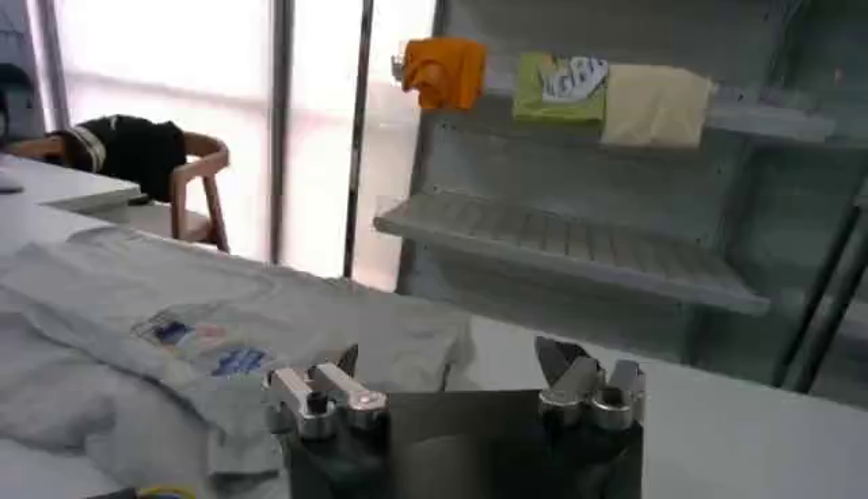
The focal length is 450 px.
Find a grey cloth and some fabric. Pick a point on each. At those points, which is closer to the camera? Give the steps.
Grey cloth: at (95, 290), depth ≈ 48.7 cm
Fabric: at (559, 83), depth ≈ 93.2 cm
Comparison: 48.7 < 93.2
Closer: grey cloth
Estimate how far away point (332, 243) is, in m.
1.899
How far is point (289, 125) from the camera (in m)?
1.813
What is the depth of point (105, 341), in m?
0.399
